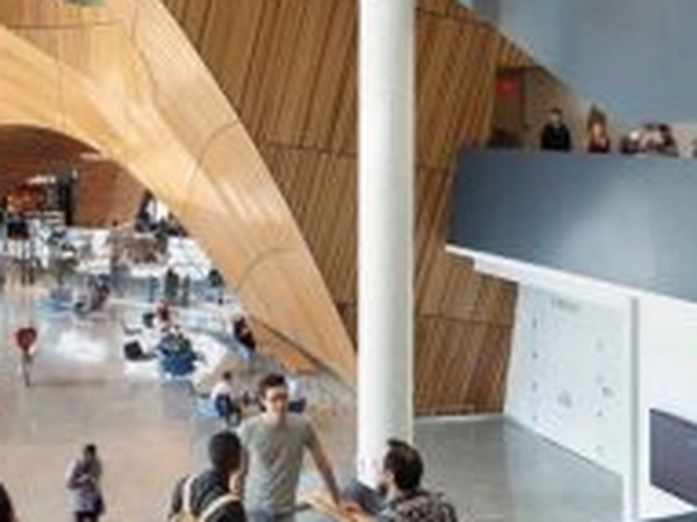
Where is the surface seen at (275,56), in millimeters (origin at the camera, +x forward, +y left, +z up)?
(13857, 787, 2176)

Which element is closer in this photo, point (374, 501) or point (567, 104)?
point (374, 501)

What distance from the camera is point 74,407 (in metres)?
17.6

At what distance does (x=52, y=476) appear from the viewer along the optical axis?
45.6ft

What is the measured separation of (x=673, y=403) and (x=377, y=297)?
4398 mm

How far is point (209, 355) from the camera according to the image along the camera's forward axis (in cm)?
2170

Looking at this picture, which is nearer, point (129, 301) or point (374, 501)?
point (374, 501)

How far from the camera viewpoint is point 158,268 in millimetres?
35870

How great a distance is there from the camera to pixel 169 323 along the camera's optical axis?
77.0ft

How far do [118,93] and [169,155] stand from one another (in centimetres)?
126

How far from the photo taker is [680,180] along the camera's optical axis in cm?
988

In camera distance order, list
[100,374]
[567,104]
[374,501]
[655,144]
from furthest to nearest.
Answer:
1. [100,374]
2. [567,104]
3. [655,144]
4. [374,501]

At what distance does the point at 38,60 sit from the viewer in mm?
21351

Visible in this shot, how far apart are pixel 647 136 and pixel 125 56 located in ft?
23.5

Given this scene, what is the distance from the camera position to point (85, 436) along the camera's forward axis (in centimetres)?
1596

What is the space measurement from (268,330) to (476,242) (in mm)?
7203

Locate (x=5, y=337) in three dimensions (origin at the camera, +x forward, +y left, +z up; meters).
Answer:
(24.11, 6.40, -1.43)

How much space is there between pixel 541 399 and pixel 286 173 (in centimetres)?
435

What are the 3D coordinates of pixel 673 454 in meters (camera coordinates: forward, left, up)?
(12.48, -2.94, -1.75)

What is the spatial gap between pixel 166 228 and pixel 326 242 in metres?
35.4

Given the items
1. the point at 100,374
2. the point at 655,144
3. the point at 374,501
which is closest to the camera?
the point at 374,501

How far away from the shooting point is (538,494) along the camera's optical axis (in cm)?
1337
